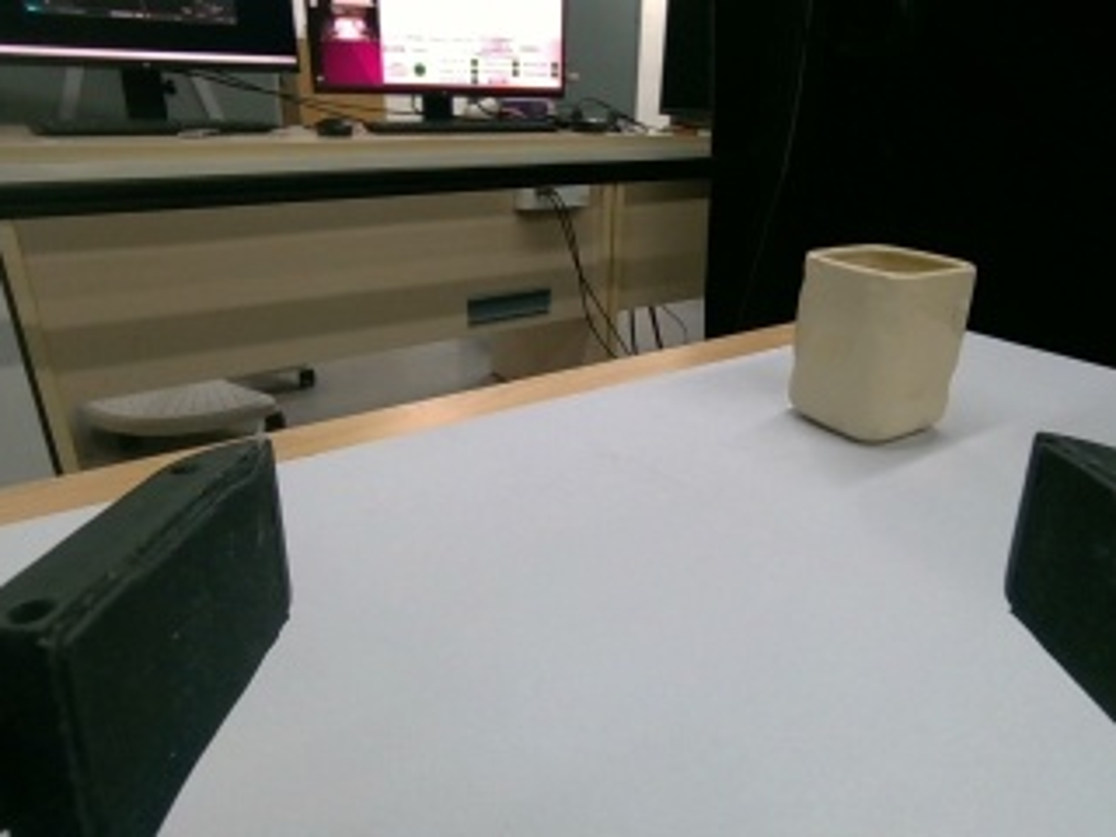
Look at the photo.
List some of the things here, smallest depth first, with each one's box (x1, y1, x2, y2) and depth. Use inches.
1. beige ceramic cup: [788, 244, 976, 443], 17.3 in
2. gray office chair: [84, 380, 286, 439], 70.9 in

